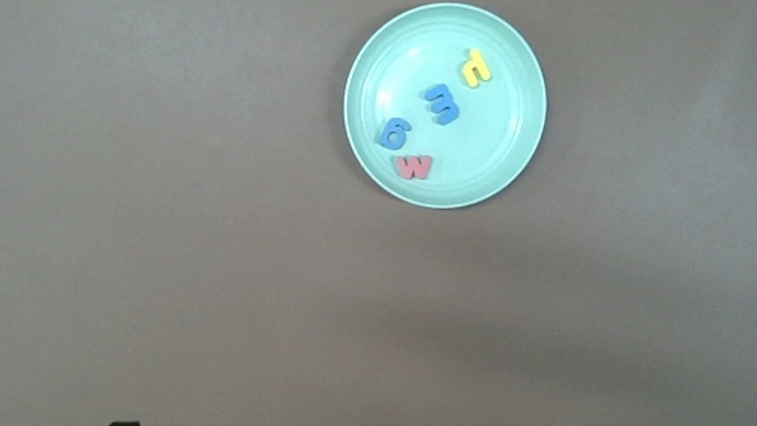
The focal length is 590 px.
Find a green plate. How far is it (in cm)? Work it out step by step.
Pixel: (387, 86)
Endpoints: (445, 3), (445, 209)
Apparent size = 209 − 3 = 206 px
Real size ≈ 20.1 cm
Depth = focal length × real size ÷ apparent size = 590 × 20.1 ÷ 206 = 57.6 cm
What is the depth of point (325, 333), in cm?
64.5
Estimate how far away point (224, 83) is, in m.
0.603
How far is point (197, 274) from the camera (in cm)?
63.6
